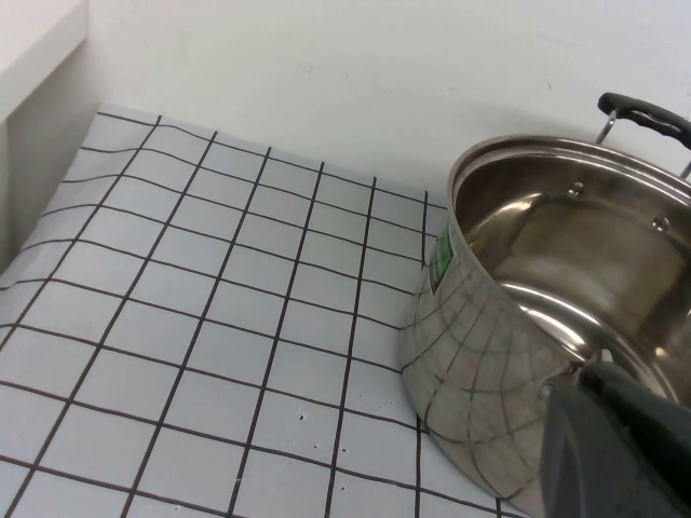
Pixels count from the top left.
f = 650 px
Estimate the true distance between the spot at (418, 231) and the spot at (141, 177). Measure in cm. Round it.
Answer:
about 25 cm
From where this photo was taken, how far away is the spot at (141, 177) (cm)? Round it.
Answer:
about 55 cm
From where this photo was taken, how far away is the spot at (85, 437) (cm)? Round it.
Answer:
about 37 cm
